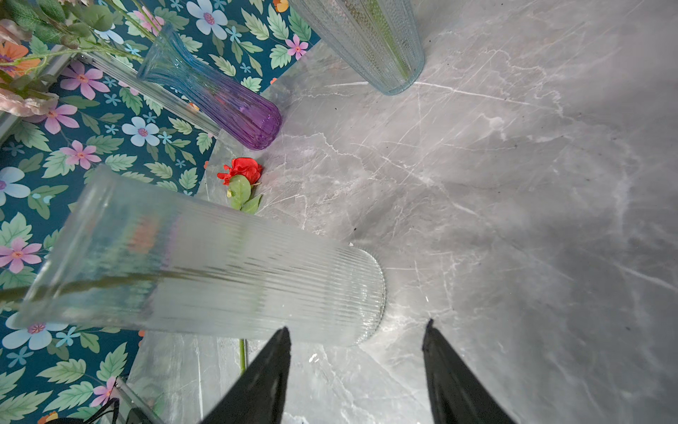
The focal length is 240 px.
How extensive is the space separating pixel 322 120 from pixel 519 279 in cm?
34.5

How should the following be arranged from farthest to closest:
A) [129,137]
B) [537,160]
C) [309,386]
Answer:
1. [129,137]
2. [309,386]
3. [537,160]

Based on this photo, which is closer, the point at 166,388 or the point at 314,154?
the point at 314,154

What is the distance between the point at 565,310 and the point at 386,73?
0.261m

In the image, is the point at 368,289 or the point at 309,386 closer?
the point at 368,289

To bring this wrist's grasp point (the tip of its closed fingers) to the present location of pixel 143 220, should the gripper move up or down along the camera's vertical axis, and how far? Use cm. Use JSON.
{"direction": "up", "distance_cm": 4.3}

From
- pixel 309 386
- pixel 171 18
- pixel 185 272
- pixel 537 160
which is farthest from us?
pixel 171 18

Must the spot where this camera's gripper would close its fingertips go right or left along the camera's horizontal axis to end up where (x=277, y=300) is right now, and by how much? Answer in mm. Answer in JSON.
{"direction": "left", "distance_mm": 47}

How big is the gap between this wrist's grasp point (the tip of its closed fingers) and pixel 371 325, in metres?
0.123

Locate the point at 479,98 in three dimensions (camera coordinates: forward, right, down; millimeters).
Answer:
(229, 120, -96)

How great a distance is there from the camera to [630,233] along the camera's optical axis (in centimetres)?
13.4

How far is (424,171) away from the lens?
0.779ft

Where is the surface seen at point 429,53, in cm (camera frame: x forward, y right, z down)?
(29.5, 9.3, -17.5)

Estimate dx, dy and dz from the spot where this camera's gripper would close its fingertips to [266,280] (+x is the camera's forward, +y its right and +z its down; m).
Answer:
(0.050, -0.052, -0.007)

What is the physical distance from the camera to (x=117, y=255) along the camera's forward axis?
0.103 metres

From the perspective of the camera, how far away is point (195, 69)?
40.8cm

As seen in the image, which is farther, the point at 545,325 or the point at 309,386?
the point at 309,386

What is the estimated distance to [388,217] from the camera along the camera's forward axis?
0.805ft

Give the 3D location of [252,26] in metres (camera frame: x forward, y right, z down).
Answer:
(0.573, -0.246, -0.403)

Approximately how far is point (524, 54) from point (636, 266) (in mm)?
180

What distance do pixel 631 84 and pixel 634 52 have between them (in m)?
0.025

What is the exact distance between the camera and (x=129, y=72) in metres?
0.704

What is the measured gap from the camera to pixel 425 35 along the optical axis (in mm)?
313

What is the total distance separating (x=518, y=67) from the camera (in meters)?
0.214

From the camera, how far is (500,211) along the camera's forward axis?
18.1 centimetres

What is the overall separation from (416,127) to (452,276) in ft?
0.505

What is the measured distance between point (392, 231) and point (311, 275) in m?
0.099
